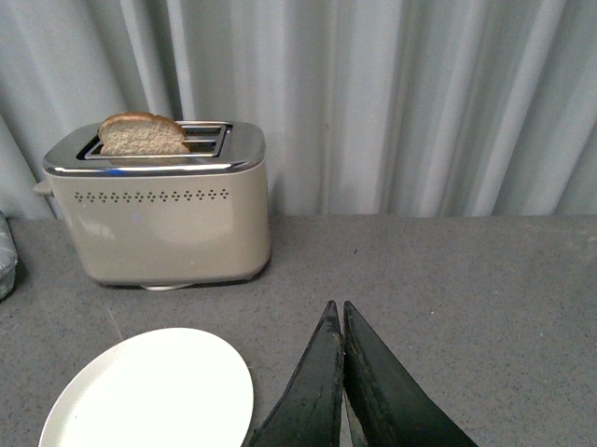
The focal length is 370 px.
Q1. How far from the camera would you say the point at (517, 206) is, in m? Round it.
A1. The camera is 0.69 metres from the point at (517, 206).

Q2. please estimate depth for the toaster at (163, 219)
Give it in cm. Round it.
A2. Estimated at 43 centimetres.

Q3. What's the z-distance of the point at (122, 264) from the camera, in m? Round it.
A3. It's 0.47 metres away.

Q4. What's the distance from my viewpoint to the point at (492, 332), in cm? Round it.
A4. The depth is 44 centimetres.

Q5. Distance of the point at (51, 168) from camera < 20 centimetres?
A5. nope

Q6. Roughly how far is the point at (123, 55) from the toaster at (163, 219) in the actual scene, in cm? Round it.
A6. Around 29 centimetres.

